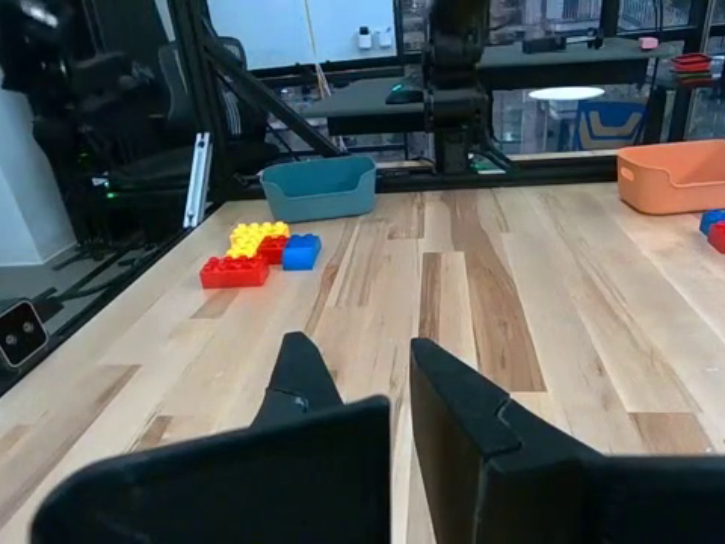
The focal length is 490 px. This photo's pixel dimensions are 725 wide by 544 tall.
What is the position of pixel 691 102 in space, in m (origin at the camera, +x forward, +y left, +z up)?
(2.510, -1.712, 0.886)

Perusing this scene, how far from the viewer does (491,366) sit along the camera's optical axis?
1.156 feet

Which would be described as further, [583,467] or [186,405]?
[186,405]

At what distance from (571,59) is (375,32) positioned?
2.359 metres

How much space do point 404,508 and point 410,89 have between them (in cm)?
102.0

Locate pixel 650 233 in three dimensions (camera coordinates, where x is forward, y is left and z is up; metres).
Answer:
(0.528, -0.315, 0.042)

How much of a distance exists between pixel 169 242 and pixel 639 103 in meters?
3.619

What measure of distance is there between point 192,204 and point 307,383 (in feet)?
2.243

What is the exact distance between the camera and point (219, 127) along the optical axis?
2.437 ft

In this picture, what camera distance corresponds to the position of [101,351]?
421mm

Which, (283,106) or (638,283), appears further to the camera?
(283,106)

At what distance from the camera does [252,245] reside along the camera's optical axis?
0.554 metres

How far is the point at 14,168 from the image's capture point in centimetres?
279.3

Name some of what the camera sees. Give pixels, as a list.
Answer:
- teal tray (317, 191)
- orange tray (697, 176)

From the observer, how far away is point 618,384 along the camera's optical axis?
0.322 metres

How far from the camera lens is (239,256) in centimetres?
52.8

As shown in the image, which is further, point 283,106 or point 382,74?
point 382,74

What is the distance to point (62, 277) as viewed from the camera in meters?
2.782
